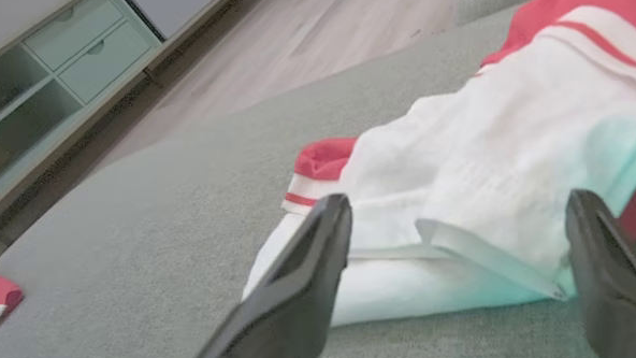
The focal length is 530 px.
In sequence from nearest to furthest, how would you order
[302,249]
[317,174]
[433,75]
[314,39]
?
[302,249], [317,174], [433,75], [314,39]

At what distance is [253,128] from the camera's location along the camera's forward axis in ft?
1.300

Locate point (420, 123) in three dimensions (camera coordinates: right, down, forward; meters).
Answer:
(0.033, -0.018, 0.168)

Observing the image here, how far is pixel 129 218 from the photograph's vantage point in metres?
0.397

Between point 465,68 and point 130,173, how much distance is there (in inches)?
13.21

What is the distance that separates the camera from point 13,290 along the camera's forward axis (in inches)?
15.83

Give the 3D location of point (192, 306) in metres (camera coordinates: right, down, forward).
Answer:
(-0.053, 0.056, 0.254)

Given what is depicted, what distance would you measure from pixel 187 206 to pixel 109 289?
0.060 metres

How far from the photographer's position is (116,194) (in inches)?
18.61

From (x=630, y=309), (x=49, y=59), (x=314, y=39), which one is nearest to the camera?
(x=630, y=309)

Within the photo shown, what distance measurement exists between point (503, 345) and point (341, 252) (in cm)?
6.9

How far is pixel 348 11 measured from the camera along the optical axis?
191.9 centimetres

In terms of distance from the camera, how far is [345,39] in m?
1.707

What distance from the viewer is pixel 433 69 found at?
297 mm

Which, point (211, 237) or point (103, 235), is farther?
point (103, 235)

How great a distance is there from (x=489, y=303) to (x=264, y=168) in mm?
195

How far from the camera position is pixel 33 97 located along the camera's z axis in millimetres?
2172

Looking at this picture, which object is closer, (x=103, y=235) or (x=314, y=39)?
(x=103, y=235)

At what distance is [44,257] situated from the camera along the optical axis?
447mm

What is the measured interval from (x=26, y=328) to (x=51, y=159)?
7.383 feet

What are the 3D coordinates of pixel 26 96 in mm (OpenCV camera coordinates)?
(-971, -285, 2071)

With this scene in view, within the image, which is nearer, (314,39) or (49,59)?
(314,39)

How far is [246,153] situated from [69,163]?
2.292 m
